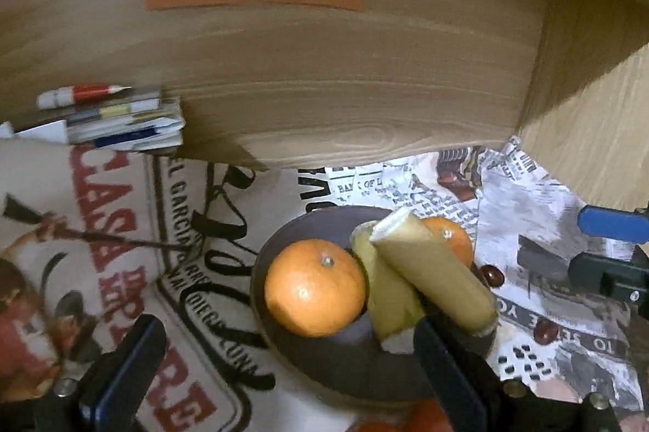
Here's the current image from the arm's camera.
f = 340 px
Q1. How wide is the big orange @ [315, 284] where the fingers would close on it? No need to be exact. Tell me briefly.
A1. 6 centimetres

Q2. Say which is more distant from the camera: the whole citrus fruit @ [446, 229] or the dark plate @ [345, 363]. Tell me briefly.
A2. The whole citrus fruit, by depth.

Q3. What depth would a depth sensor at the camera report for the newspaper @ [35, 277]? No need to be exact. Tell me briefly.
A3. The camera is 19 centimetres from the newspaper @ [35, 277].

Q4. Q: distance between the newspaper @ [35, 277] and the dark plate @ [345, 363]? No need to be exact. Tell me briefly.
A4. approx 22 centimetres

